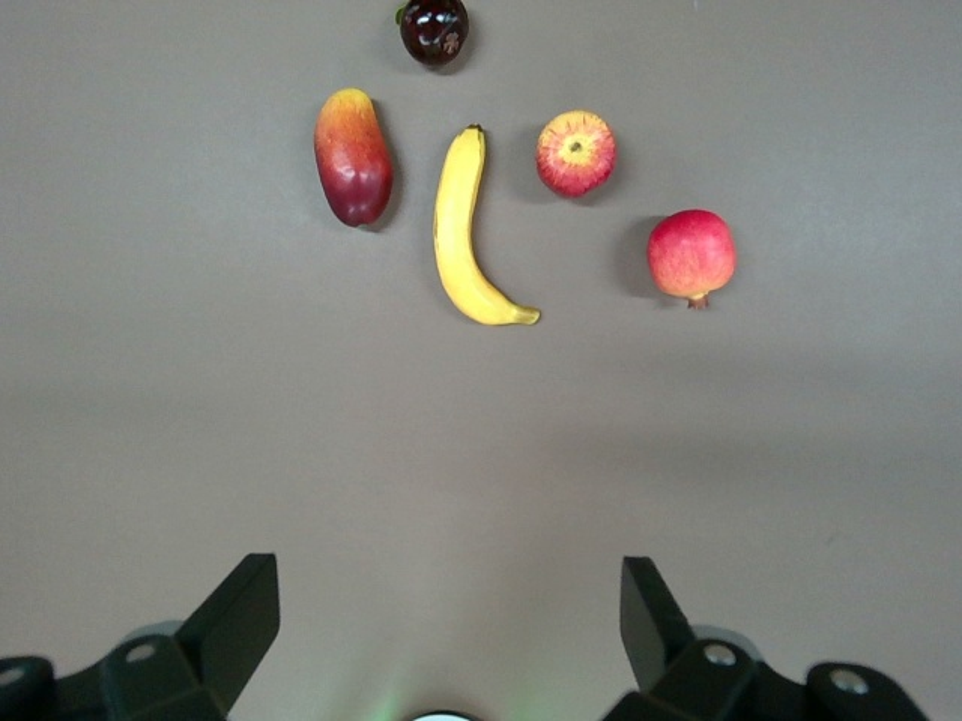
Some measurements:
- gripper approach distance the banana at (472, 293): 39.7 cm
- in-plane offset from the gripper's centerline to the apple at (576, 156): 8.7 cm right, 21.1 cm up
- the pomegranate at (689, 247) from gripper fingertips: 41.2 cm
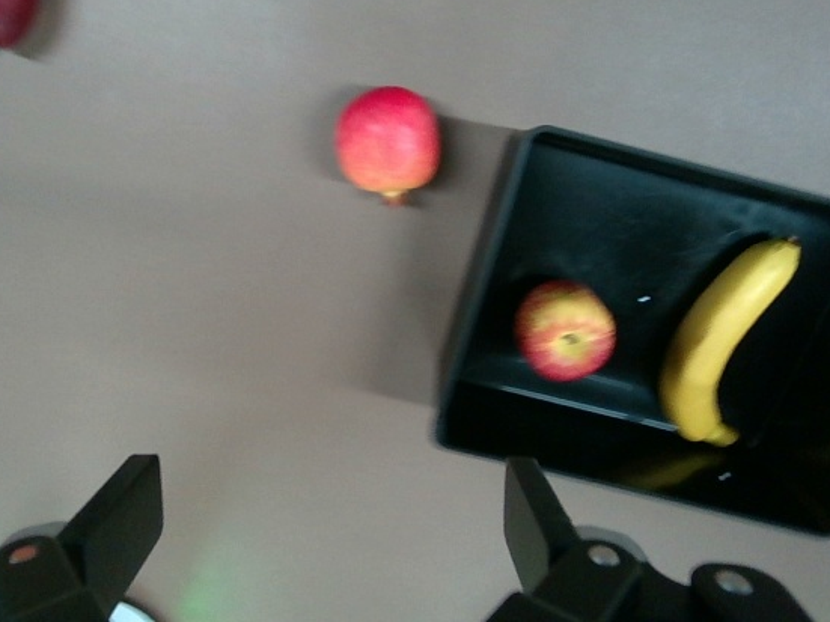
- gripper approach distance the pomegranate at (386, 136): 24.6 cm
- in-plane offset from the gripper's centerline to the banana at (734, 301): 29.3 cm right, 1.0 cm up
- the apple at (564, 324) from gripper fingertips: 31.1 cm
